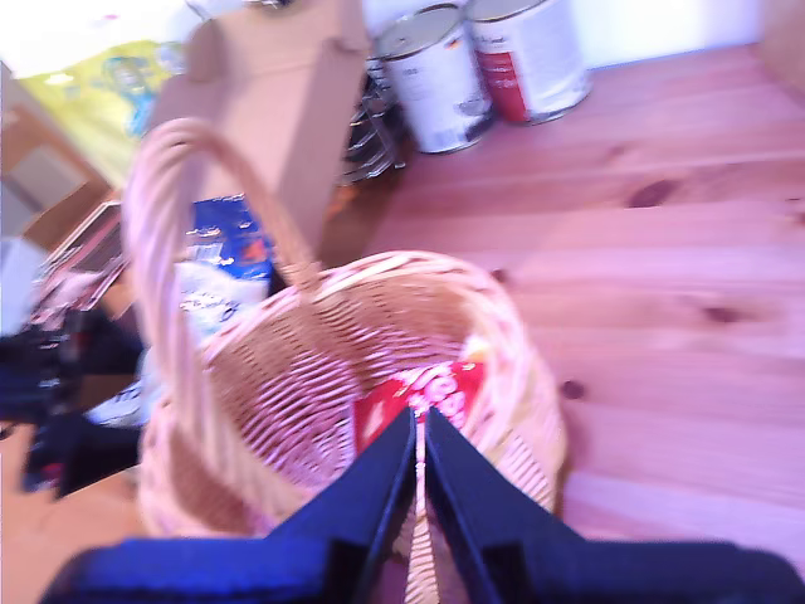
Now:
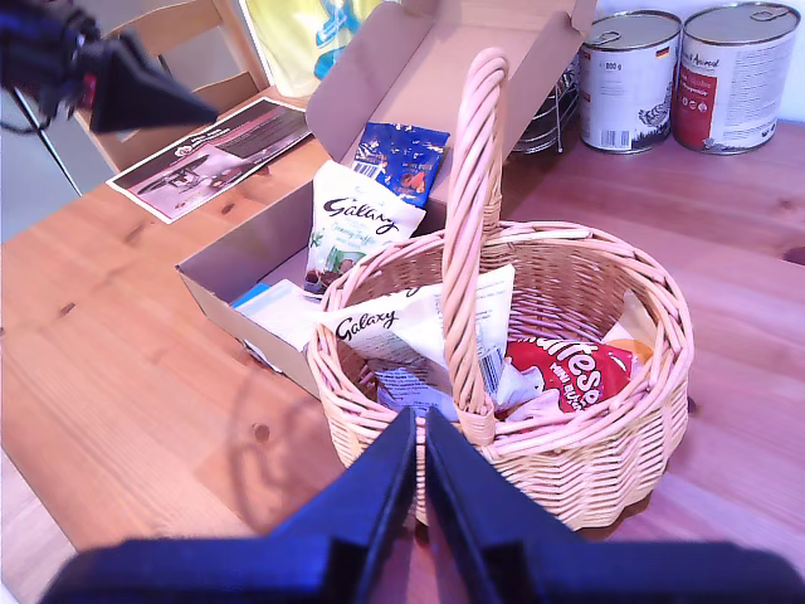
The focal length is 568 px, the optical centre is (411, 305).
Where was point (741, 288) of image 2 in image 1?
[596, 250]
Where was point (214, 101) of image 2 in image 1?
[58, 224]
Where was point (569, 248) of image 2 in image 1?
[395, 278]
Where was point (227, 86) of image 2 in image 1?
[68, 203]
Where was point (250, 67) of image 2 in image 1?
[88, 177]
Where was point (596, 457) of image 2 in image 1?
hidden
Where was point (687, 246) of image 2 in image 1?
[537, 223]
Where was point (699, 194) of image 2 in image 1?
[537, 167]
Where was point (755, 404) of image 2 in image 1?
[637, 366]
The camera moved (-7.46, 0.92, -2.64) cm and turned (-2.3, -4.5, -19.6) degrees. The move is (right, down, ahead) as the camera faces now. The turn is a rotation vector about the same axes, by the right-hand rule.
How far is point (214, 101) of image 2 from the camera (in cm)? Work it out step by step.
Match in image 1: (58, 224)
Lens distortion: small
Corrected for the turn = (58, 224) rotated by (2.3, 4.5, 19.6) degrees = (162, 102)
Parallax in x = 162 - 214 = -52 px
Pixels from centre = 162 - 411 = -249 px
Depth = (focal length * move right - pixels from centre * move ahead) / parallax = (568 * (-7.46) - (-249) * (-2.64)) / (-52) = (-4237.28 - 657.36) / (-52) = -4894.64 / (-52) = 94.1 cm
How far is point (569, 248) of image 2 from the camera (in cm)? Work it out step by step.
Match in image 1: (395, 278)
Lens distortion: small
Corrected for the turn = (395, 278) rotated by (2.3, 4.5, 19.6) degrees = (453, 259)
Parallax in x = 453 - 569 = -116 px
Pixels from centre = 453 - 411 = 42 px
Depth = (focal length * move right - pixels from centre * move ahead) / parallax = (568 * (-7.46) - 42 * (-2.64)) / (-116) = (-4237.28 - (-110.88)) / (-116) = -4126.4 / (-116) = 35.6 cm
